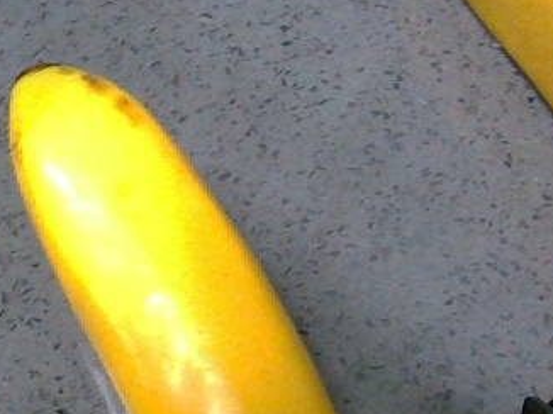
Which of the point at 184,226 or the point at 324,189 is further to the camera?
the point at 324,189

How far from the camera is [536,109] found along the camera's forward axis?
20.3cm

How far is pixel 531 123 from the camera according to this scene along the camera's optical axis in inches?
7.90

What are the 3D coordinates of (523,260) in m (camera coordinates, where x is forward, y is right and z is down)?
(0.180, 0.061, 0.014)

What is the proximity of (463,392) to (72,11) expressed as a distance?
0.14 m

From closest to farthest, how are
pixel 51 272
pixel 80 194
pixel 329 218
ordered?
pixel 80 194 < pixel 51 272 < pixel 329 218

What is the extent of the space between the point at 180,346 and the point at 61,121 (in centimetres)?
5.2

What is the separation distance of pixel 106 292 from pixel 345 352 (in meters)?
0.06

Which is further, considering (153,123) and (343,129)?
(343,129)

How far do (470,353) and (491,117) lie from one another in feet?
0.23

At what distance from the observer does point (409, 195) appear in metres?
0.18

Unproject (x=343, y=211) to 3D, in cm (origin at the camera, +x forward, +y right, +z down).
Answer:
(17.5, 1.6, 0.1)

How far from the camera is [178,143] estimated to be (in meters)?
0.17

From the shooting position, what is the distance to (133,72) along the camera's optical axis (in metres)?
0.18

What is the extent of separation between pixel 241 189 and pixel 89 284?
60mm

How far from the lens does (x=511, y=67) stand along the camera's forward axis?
0.21 meters

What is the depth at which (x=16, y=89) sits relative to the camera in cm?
14.4

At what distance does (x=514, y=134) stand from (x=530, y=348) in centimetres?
6.0

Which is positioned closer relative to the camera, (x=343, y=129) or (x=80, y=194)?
(x=80, y=194)

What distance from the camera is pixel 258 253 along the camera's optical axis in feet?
0.54

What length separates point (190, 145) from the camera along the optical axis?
17.5 centimetres

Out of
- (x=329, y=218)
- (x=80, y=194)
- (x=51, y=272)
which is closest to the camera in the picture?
(x=80, y=194)

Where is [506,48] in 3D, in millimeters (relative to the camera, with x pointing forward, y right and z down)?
(208, 64, -44)
